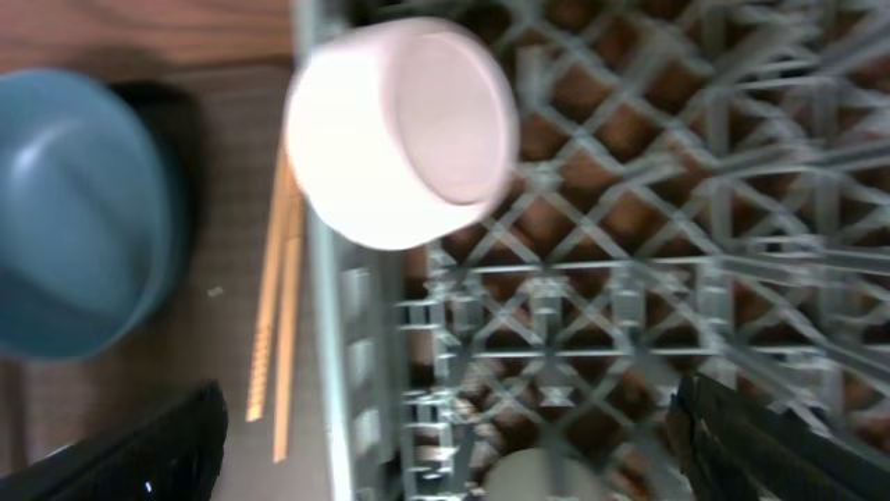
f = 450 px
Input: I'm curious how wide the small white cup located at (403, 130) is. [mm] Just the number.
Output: 116
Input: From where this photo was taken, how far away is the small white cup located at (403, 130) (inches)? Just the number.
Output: 7.6
